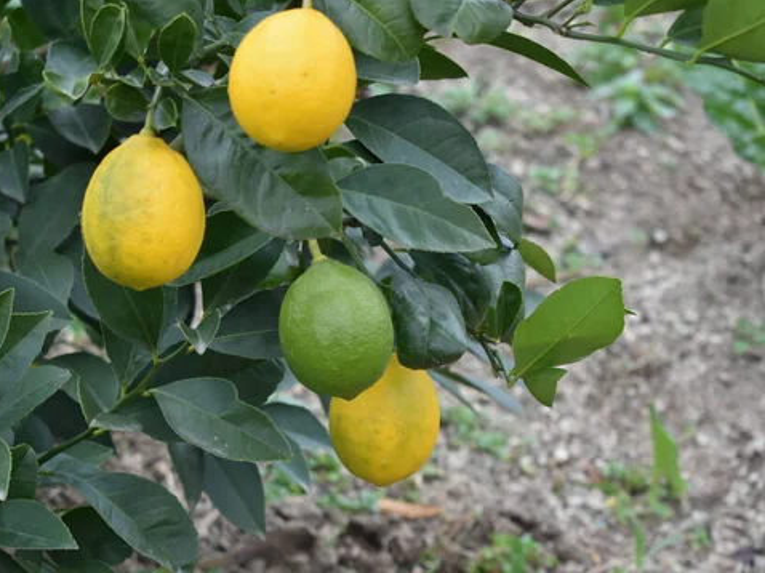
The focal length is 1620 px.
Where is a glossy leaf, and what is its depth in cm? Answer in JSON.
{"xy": [258, 173], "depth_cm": 79.0}
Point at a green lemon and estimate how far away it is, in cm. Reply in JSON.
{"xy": [336, 330], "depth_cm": 80.5}
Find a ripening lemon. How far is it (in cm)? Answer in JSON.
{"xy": [143, 215], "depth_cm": 76.8}
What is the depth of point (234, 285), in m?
0.895
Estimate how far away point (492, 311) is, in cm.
93.3
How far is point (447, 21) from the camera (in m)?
0.768
